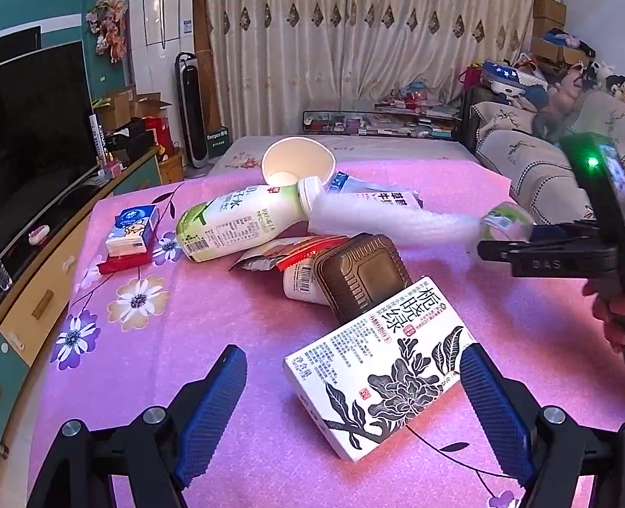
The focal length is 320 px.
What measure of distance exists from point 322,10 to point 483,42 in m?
1.421

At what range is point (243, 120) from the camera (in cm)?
270.6

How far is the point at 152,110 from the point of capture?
1.914m

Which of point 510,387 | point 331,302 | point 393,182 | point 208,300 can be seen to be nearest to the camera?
point 510,387

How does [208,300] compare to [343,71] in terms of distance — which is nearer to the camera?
[208,300]

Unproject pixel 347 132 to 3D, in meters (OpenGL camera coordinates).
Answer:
(0.260, 0.961, -2.366)

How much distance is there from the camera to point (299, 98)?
2.607m

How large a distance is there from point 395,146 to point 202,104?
1.513 metres

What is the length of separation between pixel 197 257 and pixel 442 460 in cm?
27.8

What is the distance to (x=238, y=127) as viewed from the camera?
274.9 cm

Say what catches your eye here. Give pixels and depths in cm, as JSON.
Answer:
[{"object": "jar", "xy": [505, 220], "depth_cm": 25.5}, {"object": "pink cloth", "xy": [301, 497], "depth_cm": 14.8}, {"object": "black-and-white box", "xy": [384, 368], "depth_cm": 17.3}]

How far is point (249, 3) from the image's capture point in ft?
6.715

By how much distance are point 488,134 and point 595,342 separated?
78.81 inches

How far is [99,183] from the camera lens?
1.474 metres

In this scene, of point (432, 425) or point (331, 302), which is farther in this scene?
point (331, 302)

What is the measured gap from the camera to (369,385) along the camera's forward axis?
0.166 m

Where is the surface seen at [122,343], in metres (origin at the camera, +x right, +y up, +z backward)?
(-0.173, -0.076, -0.241)

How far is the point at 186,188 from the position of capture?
41.9 centimetres
